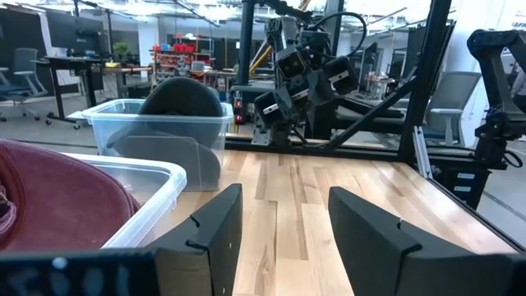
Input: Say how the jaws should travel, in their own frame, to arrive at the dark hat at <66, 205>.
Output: Left: 19.2 cm; down: 7.4 cm; forward: 11.2 cm.
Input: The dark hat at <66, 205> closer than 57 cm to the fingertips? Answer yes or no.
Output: Yes.
